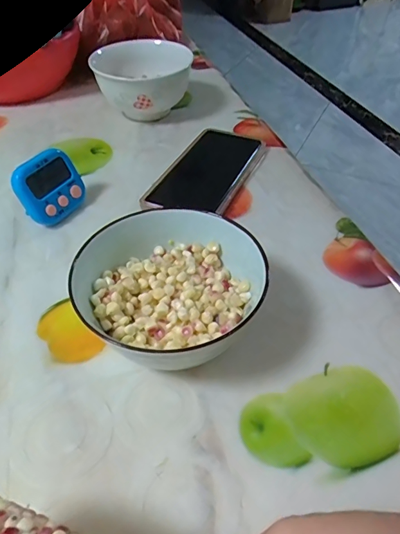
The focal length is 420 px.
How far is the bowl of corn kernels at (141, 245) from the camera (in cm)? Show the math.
Endpoints: (67, 289), (268, 289)
Actual size ≈ 14.1 cm
Size in pixels = 268 - 67 = 201 px
Distance from the camera = focal length · actual size / size in pixels = 420 · 14.1 / 201 = 29.5 cm
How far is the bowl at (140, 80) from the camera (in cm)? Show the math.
Endpoints: (87, 62), (192, 62)
Actual size ≈ 13.5 cm
Size in pixels = 192 - 87 = 105 px
Distance from the camera = focal length · actual size / size in pixels = 420 · 13.5 / 105 = 54.0 cm
